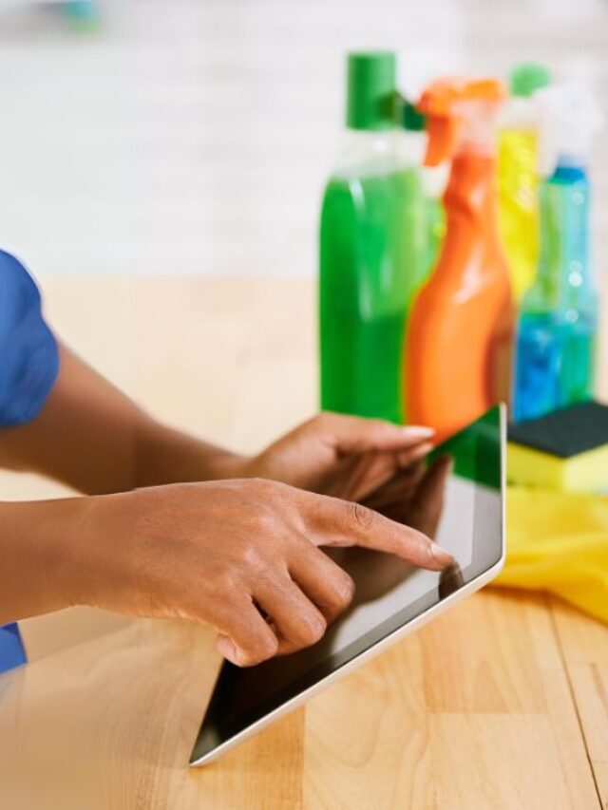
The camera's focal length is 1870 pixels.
Query: Would you say the green cleaning bottle at 370,246 sits under 2 ft away from the camera?
[a] No
[b] Yes
Result: [a]
Query: Would you say the tablet sits under 2 ft away from the camera?
[a] Yes
[b] No
Result: [b]
Query: Would you say the spray nozzle at 460,115 sits under 2 ft away from the camera?
[a] No
[b] Yes
Result: [a]
